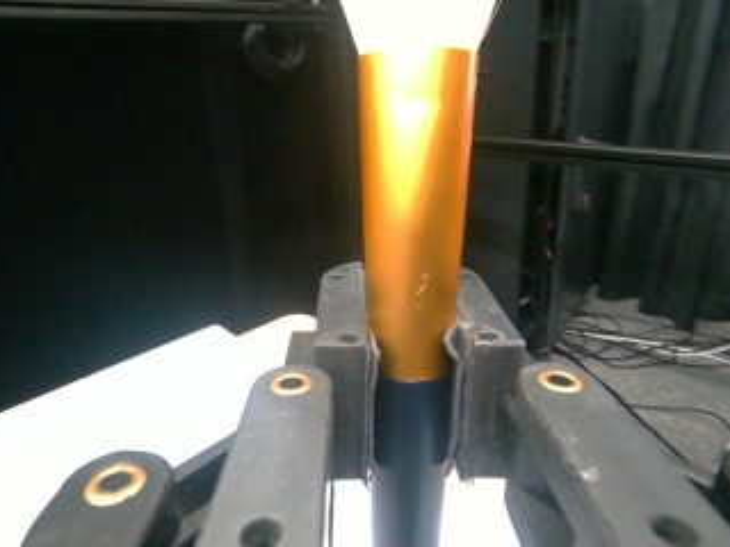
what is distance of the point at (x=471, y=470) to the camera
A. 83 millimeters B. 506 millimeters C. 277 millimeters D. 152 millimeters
A.
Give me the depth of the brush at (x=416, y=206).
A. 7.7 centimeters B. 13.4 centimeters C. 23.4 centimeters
A.
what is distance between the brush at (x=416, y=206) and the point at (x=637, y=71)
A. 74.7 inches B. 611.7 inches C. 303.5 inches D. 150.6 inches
A.
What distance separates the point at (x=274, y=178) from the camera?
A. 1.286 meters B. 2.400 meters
A.
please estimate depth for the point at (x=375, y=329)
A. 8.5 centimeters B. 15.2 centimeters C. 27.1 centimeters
A.
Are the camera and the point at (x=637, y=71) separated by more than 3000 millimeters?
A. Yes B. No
B.
